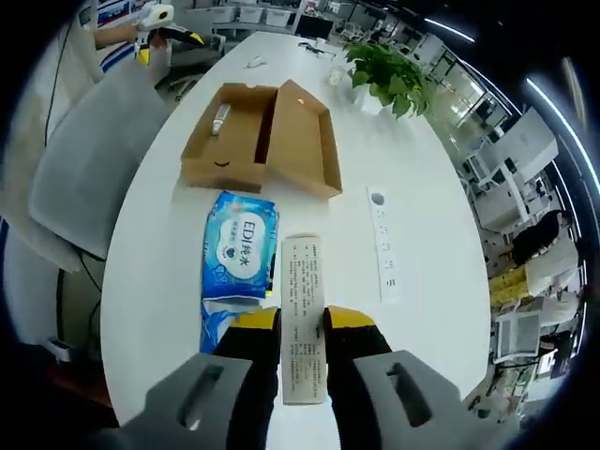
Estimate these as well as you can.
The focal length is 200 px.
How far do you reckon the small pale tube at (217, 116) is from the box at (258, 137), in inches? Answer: around 4.8 inches
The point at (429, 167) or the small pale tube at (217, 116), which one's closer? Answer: the small pale tube at (217, 116)
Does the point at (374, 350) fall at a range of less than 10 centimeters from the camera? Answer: yes
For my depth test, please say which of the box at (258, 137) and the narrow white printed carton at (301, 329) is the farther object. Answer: the box
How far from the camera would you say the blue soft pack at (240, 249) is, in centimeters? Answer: around 30.0 centimeters
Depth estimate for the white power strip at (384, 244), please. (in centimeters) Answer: around 42.2 centimeters
